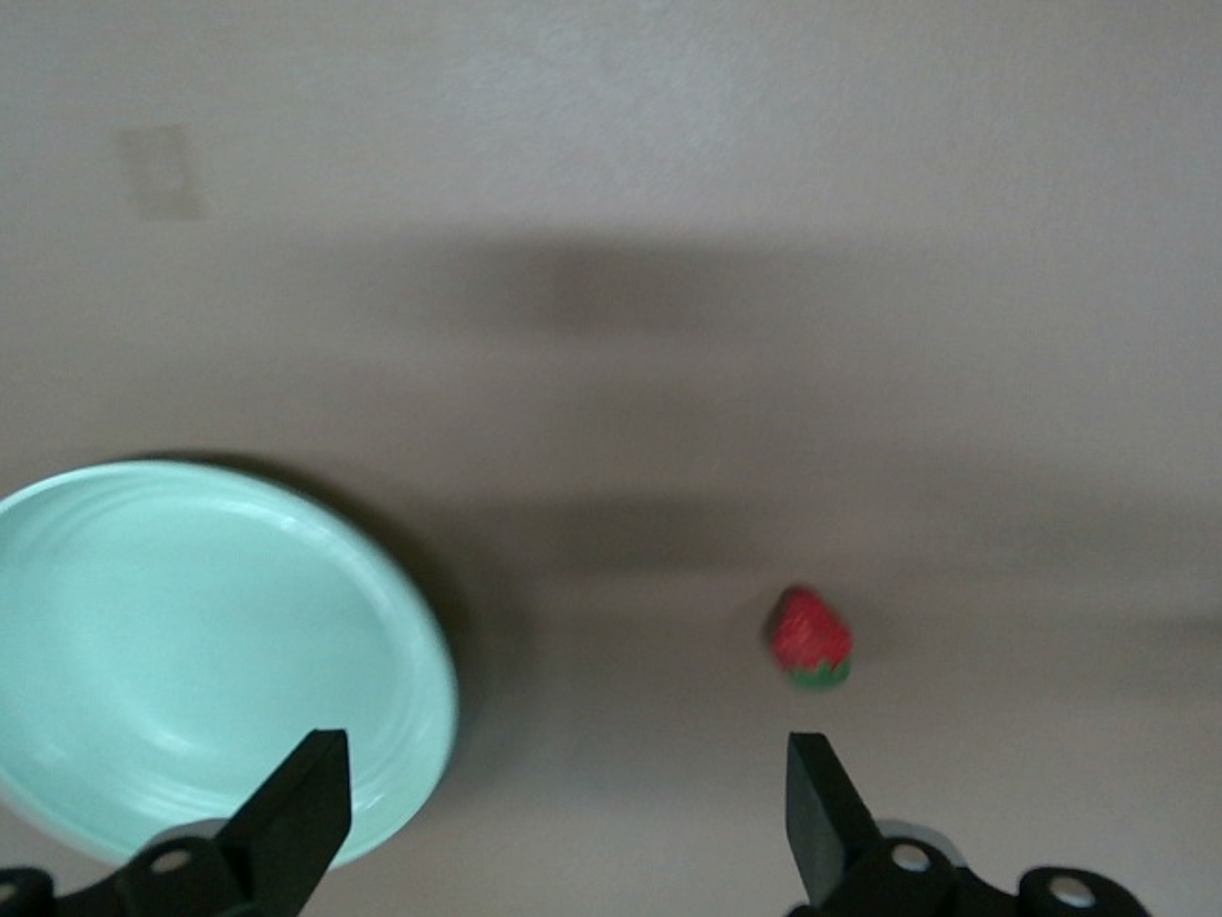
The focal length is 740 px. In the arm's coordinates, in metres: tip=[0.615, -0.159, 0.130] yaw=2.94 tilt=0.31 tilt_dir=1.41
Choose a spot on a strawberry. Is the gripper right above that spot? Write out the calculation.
Strawberry: pixel (812, 640)
Where the gripper would land: (583, 491)
Error right in the picture: about 0.090 m
Error up in the picture: about -0.060 m
Picture right, in the arm's axes = (cos(yaw), sin(yaw)) = (cos(2.94), sin(2.94)) = (-0.980, 0.200)
Picture up, in the arm's axes = (-sin(yaw), cos(yaw)) = (-0.200, -0.980)
Move = error right * picture right + error up * picture up = 0.090 * (-0.980, 0.200) + (-0.060) * (-0.200, -0.980) = (-0.076, 0.077) m
New position = tip + move = (0.615, -0.159) + (-0.076, 0.077) = (0.539, -0.082) m
Distance to move = sqrt((-0.076)^2 + 0.077^2) = 0.108 m
Lined up (within 0.02 m)? 0.108 >= 0.02, so no
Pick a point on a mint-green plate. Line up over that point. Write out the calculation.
Mint-green plate: pixel (197, 619)
Where the gripper would land: (583, 491)
Error right in the picture: about -0.160 m
Error up in the picture: about -0.052 m
Picture right, in the arm's axes = (cos(yaw), sin(yaw)) = (cos(2.94), sin(2.94)) = (-0.980, 0.200)
Picture up, in the arm's axes = (-sin(yaw), cos(yaw)) = (-0.200, -0.980)
Move = error right * picture right + error up * picture up = -0.160 * (-0.980, 0.200) + (-0.052) * (-0.200, -0.980) = (0.167, 0.019) m
New position = tip + move = (0.615, -0.159) + (0.167, 0.019) = (0.782, -0.140) m
Distance to move = sqrt(0.167^2 + 0.019^2) = 0.168 m
Lined up already (within 0.02 m)? 0.168 >= 0.02, so no
